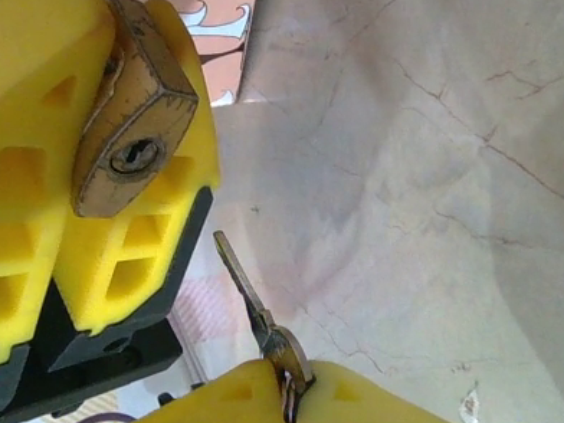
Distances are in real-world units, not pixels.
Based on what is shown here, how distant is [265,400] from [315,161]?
9.7 cm

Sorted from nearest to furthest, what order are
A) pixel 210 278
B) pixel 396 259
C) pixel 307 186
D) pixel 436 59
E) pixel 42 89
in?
pixel 42 89 → pixel 436 59 → pixel 396 259 → pixel 307 186 → pixel 210 278

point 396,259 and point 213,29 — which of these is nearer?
point 396,259

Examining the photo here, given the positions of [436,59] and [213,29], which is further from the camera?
[213,29]

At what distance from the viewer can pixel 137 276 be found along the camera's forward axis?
119mm

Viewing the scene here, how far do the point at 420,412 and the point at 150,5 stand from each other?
0.077 meters

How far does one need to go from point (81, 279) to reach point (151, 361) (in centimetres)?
4.4

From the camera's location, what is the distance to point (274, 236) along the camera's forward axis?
0.218 metres

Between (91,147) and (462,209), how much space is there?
65mm

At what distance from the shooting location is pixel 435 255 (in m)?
0.114

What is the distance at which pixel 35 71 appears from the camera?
0.080 metres

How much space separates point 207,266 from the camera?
370 millimetres

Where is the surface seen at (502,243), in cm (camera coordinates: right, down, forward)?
(3.7, 0.5, 9.4)

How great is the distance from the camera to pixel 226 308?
1.131ft

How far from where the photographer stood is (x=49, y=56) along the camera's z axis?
0.266 feet

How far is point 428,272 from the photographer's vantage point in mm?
118

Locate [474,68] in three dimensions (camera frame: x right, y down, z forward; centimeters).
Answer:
(3.2, -2.4, 9.3)

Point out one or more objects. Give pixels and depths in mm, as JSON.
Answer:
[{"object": "marbled counter", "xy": [517, 94], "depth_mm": 85}]
